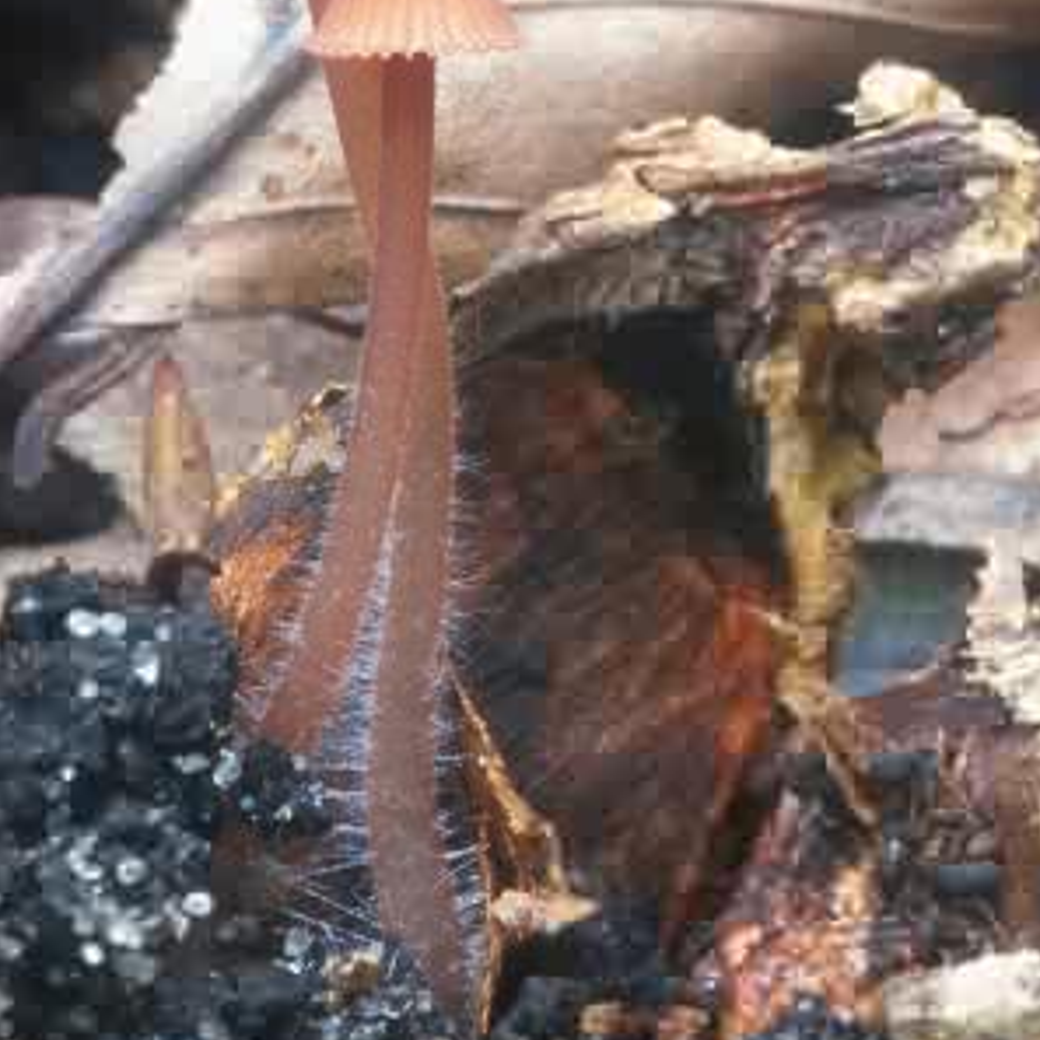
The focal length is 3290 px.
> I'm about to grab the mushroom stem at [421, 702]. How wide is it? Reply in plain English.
Maybe 3 millimeters.
